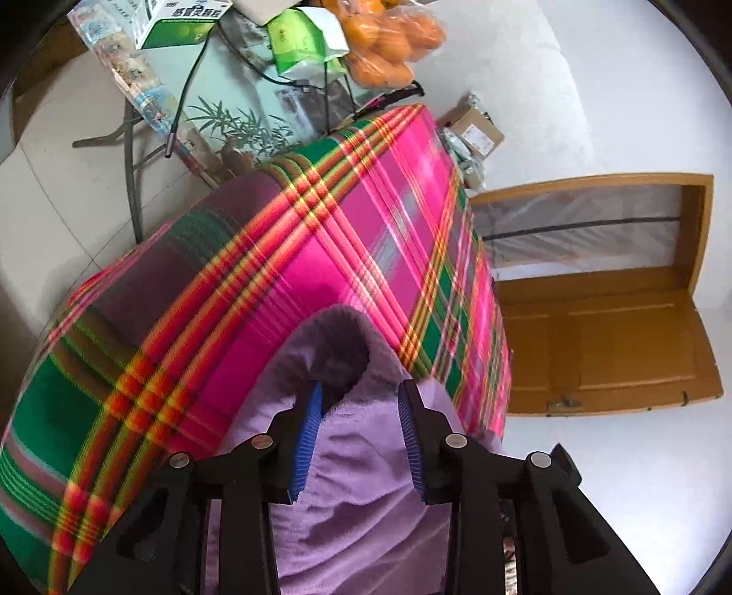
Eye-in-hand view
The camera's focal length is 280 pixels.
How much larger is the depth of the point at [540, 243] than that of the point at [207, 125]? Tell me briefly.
Roughly 1.334m.
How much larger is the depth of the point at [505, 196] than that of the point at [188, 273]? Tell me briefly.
Roughly 1.065m.
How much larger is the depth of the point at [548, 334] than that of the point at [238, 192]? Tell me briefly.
Roughly 1.248m.
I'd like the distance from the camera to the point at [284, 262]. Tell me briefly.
0.138m or so.
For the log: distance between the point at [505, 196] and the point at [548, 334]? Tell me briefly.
It's about 0.805m.
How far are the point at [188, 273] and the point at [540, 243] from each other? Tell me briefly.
I'd say 1.932m.
